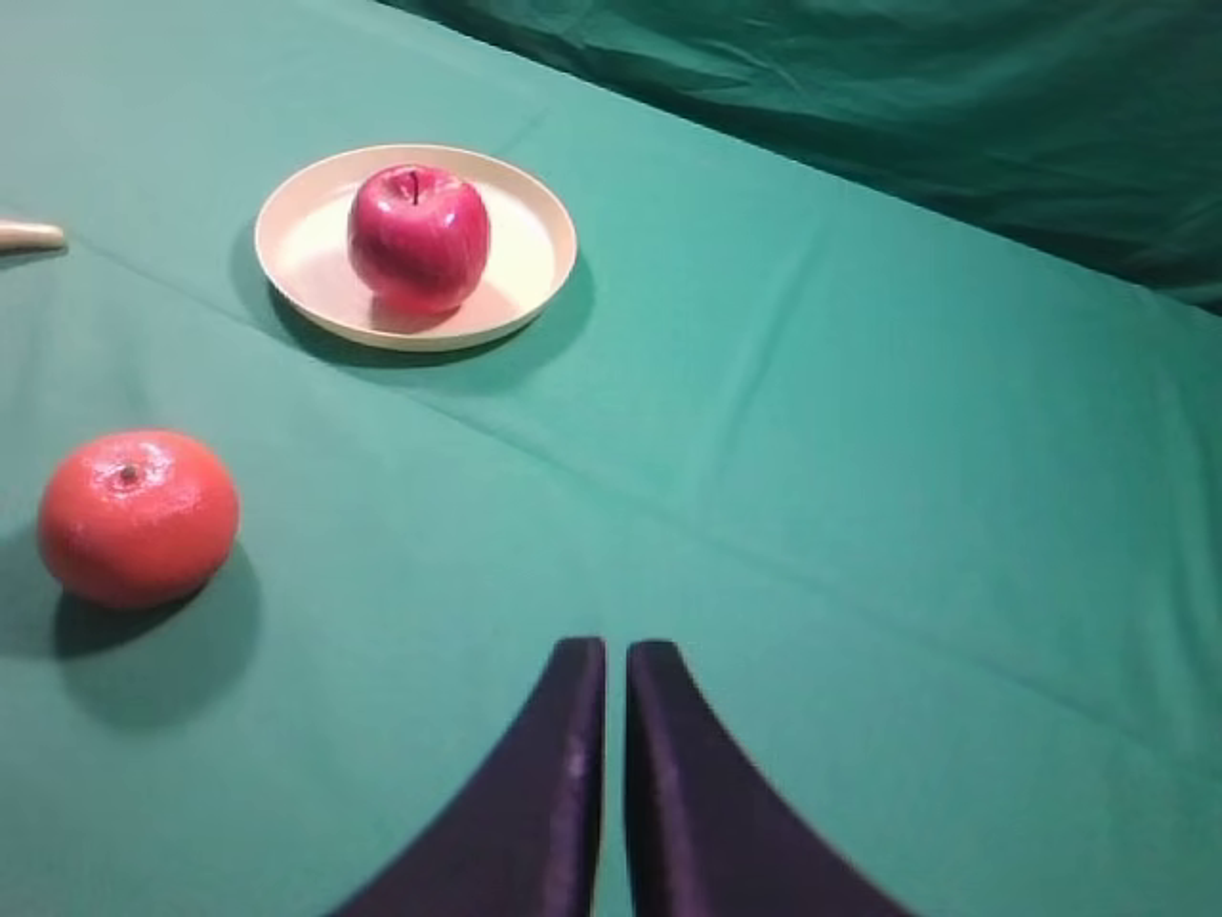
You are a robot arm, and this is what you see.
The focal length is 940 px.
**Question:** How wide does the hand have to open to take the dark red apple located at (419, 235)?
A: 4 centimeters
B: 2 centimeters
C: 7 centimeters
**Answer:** C: 7 centimeters

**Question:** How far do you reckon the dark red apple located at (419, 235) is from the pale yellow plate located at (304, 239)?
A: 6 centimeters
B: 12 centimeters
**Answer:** B: 12 centimeters

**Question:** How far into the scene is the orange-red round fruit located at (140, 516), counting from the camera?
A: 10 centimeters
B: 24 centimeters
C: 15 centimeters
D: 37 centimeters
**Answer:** D: 37 centimeters

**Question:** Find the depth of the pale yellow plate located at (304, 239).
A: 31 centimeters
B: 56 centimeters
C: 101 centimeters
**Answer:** B: 56 centimeters

